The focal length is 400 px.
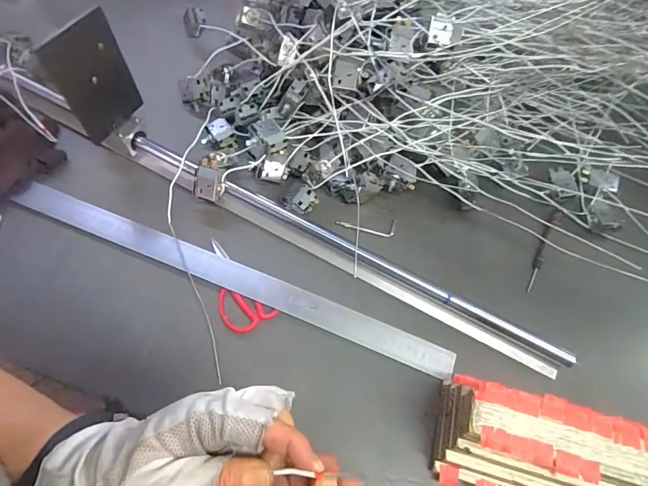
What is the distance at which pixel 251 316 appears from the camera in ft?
1.64

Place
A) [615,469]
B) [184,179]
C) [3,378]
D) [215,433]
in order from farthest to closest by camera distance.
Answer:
[184,179] → [615,469] → [3,378] → [215,433]

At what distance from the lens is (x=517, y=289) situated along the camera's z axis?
0.55 m

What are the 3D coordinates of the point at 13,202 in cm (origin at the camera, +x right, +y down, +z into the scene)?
(-43.5, -5.7, 55.6)

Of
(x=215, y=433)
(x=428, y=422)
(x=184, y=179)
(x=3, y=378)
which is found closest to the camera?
(x=215, y=433)

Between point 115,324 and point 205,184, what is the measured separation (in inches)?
8.38

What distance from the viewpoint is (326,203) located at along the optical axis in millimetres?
602

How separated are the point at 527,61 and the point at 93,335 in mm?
679

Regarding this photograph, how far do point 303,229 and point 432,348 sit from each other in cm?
22.8

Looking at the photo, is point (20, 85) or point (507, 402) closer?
point (507, 402)

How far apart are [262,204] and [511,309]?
14.68 inches

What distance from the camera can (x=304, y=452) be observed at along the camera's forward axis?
0.687 feet

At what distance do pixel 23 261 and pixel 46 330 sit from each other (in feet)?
0.35

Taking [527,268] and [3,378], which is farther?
[527,268]

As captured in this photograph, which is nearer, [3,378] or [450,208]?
[3,378]

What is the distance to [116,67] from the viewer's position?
1.743ft

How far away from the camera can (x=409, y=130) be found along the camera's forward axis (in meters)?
0.54

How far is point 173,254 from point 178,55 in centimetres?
44.0

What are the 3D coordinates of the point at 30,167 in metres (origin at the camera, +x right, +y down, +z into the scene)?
(-0.427, -0.109, 0.577)

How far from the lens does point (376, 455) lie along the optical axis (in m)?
0.44

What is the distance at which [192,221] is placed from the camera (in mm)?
563

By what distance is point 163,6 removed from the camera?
79.6cm

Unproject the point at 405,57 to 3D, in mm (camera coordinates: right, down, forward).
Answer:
(107, -243, 520)
